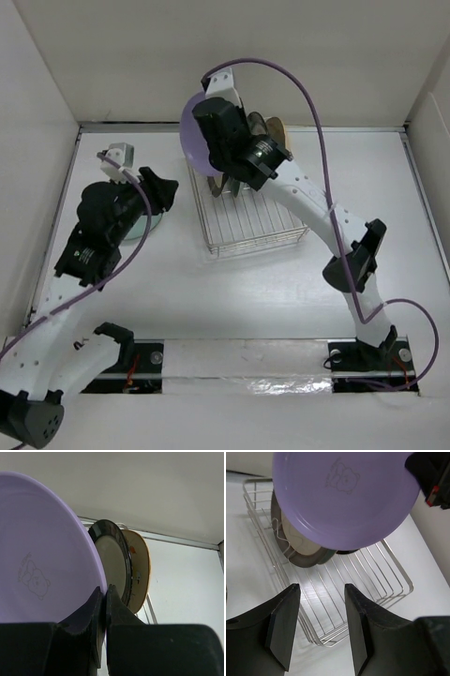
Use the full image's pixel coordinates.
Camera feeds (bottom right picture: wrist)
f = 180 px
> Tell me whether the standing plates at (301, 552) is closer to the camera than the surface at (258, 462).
Yes.
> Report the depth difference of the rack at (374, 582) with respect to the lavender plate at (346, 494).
The rack at (374, 582) is 31.6 cm farther back.
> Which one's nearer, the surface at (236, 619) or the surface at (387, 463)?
the surface at (236, 619)
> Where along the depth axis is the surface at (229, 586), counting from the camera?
Roughly 37.7 cm.
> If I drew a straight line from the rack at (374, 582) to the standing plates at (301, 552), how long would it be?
About 26.3 cm, straight-line.
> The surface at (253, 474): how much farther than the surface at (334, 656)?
13.7 cm more distance.
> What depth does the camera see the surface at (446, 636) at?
Approximately 3.3 cm.
